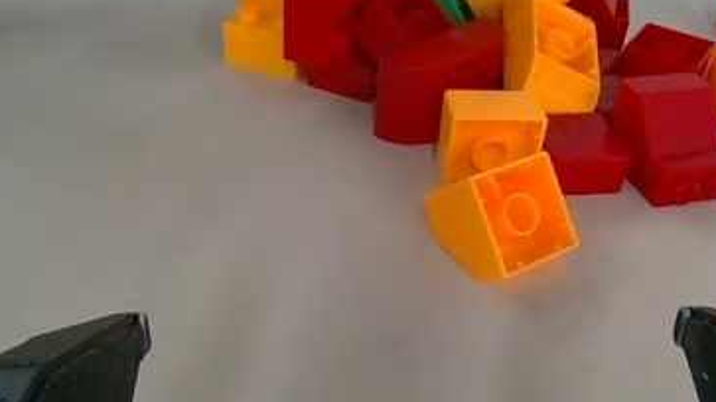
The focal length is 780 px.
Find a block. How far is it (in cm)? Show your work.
Location: (503, 223)
Edge pixels: (442, 245), (563, 199)
Apparent size = √((563 − 442)² + (245 − 199)²) = 129 px
True size ≈ 3.9 cm
Distance = focal length × true size / apparent size = 780 × 3.9 / 129 = 23.6 cm
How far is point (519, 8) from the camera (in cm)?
28.8
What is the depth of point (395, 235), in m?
0.250
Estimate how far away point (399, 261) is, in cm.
24.2
